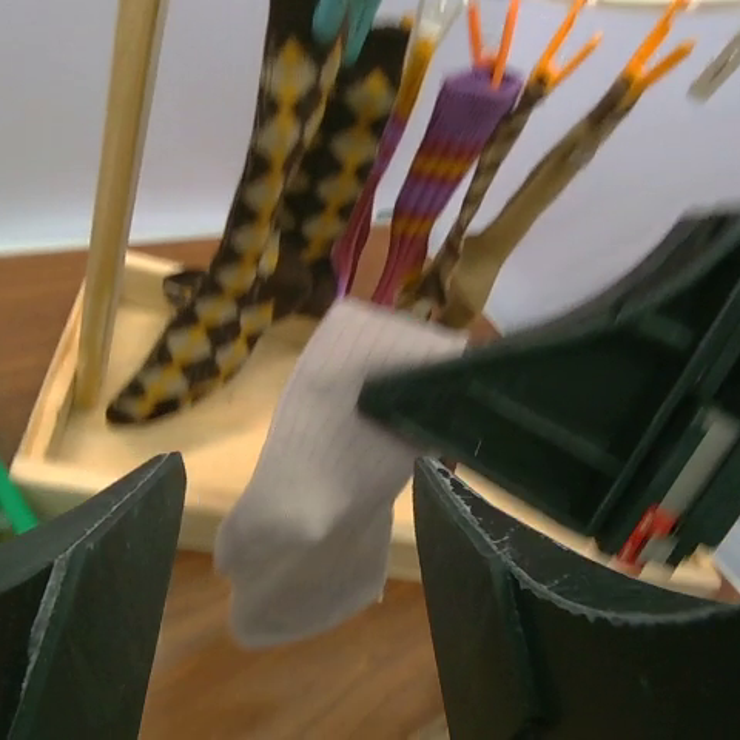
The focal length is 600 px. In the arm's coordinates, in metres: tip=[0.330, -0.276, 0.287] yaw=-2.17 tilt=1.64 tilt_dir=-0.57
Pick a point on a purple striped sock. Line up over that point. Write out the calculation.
Purple striped sock: pixel (437, 170)
Going straight down, the gripper lands: below the picture
Offset right in the picture ≈ 0.099 m
Offset up in the picture ≈ 0.300 m
Picture right, in the arm's axes = (cos(yaw), sin(yaw)) = (cos(-2.17), sin(-2.17)) = (-0.564, -0.826)
Picture up, in the arm's axes = (-sin(yaw), cos(yaw)) = (0.826, -0.564)
Move = offset right × picture right + offset up × picture up = 0.099 × (-0.564, -0.826) + 0.300 × (0.826, -0.564) = (0.192, -0.251) m
Target = tip + move = (0.330, -0.276) + (0.192, -0.251) = (0.522, -0.527) m
Distance to move = √(0.192² + (-0.251)²) = 0.316 m
Lined up before the move (within 0.02 m)? 0.316 ≥ 0.02, so no
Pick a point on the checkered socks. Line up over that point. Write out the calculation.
Checkered socks: pixel (252, 216)
Going straight down, the gripper lands: below the picture
Offset right in the picture ≈ -0.017 m
Offset up in the picture ≈ 0.200 m
Picture right, in the arm's axes = (cos(yaw), sin(yaw)) = (cos(-2.17), sin(-2.17)) = (-0.564, -0.826)
Picture up, in the arm's axes = (-sin(yaw), cos(yaw)) = (0.826, -0.564)
Move = offset right × picture right + offset up × picture up = -0.017 × (-0.564, -0.826) + 0.200 × (0.826, -0.564) = (0.175, -0.099) m
Target = tip + move = (0.330, -0.276) + (0.175, -0.099) = (0.505, -0.375) m
Distance to move = √(0.175² + (-0.099)²) = 0.201 m
Lined up before the move (within 0.02 m)? 0.201 ≥ 0.02, so no
